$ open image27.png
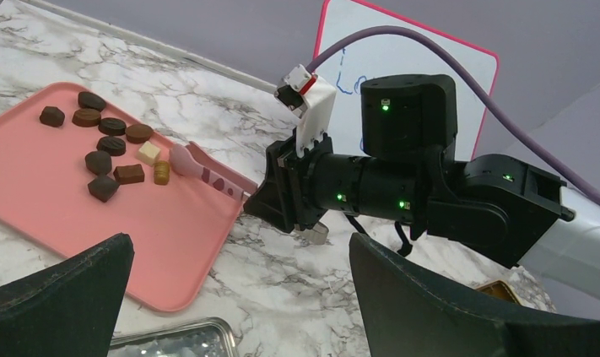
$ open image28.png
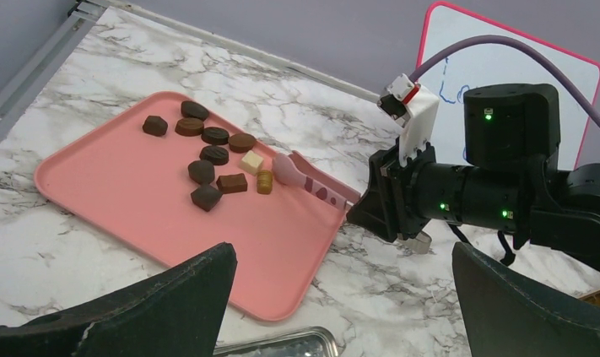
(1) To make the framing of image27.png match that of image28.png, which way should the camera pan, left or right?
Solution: left
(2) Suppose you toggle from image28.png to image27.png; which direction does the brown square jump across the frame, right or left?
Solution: left
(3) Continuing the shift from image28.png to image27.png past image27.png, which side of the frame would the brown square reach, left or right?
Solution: left
